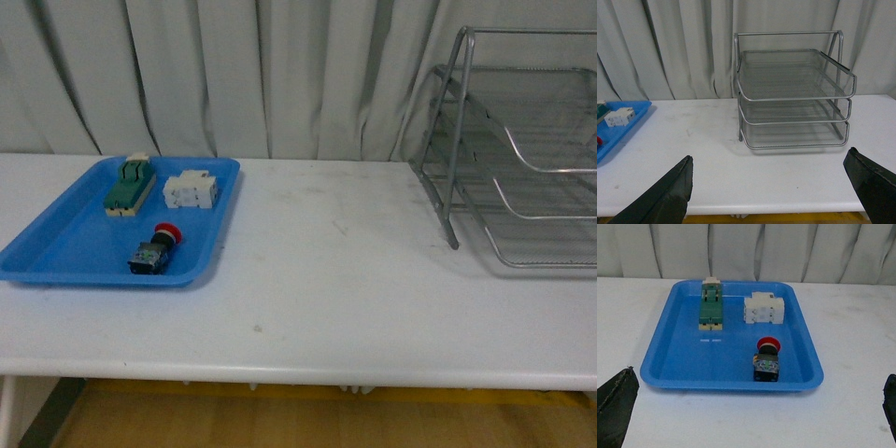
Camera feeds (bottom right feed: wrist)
- Need depth of the button at pixel 766,359 from the camera.
- 45.2 cm.
- Need to know: does aligning with the button at pixel 766,359 require a leftward move of the jaws?
- Nope.
- To grab the blue tray at pixel 683,364, do I steer left or right?
- Left.
